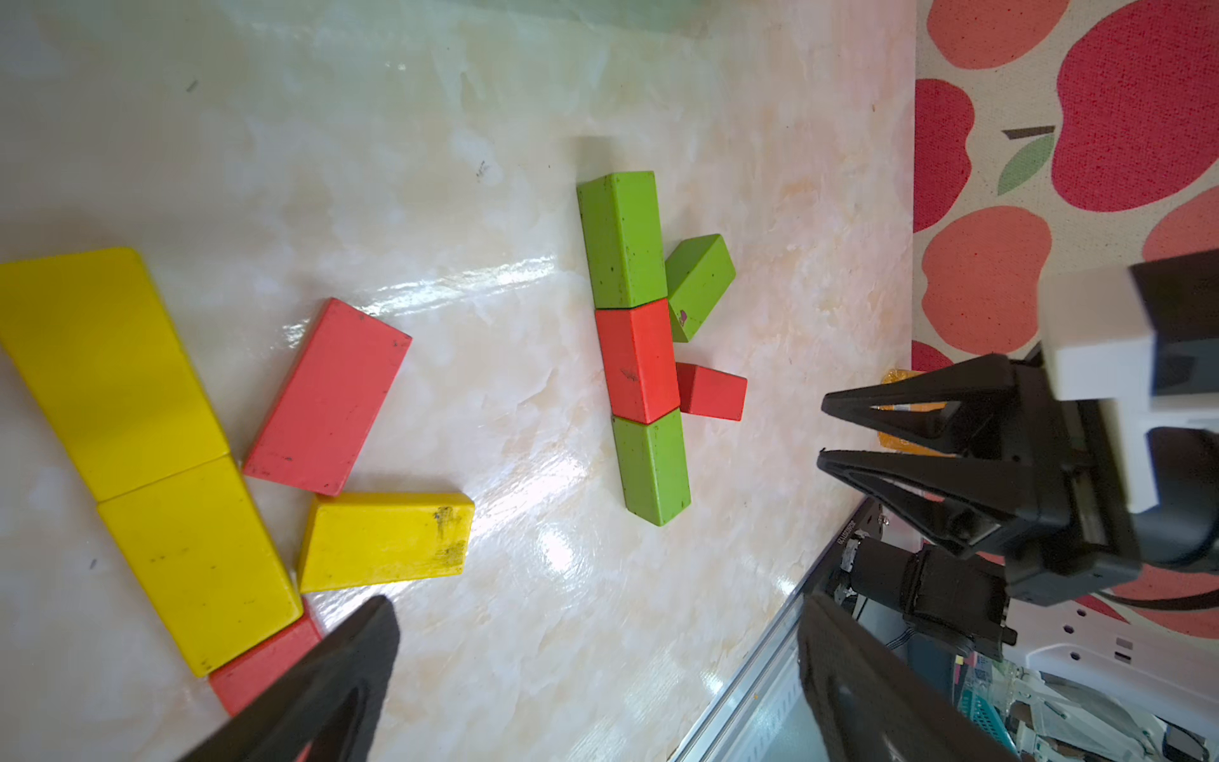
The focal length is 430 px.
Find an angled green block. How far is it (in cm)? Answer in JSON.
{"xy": [649, 446], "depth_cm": 23.6}
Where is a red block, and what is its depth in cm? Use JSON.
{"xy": [327, 406], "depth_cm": 14.9}
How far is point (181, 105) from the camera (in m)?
0.129
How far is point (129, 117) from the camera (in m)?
0.123
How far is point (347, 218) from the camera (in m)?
0.159
